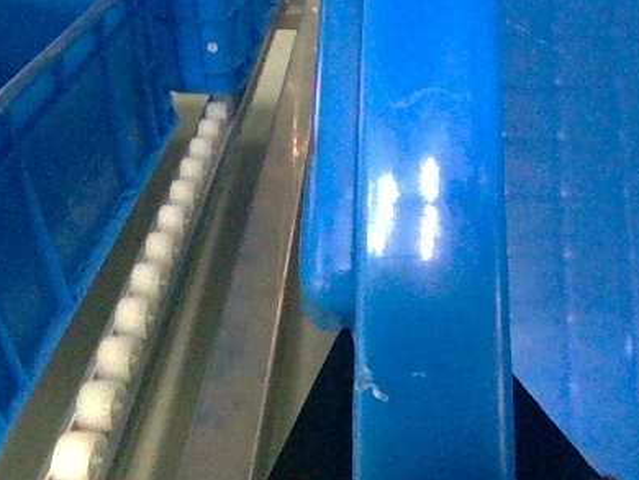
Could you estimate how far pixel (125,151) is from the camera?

0.529 m.

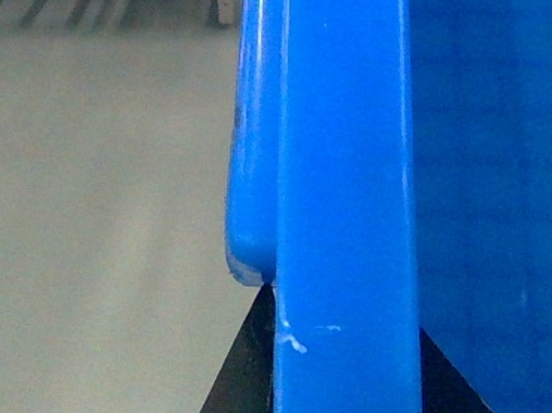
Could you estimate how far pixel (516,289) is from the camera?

0.222 m.

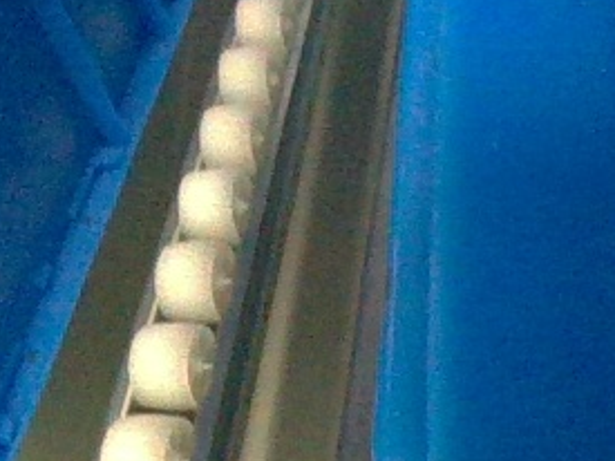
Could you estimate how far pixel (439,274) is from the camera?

0.070 m.

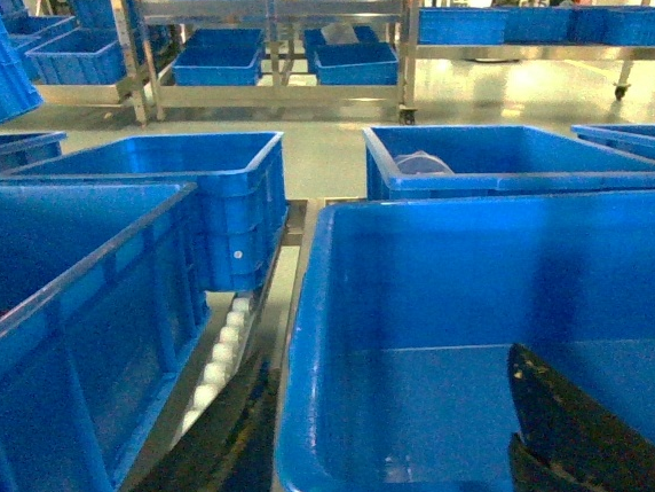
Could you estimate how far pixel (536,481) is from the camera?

0.083 m.

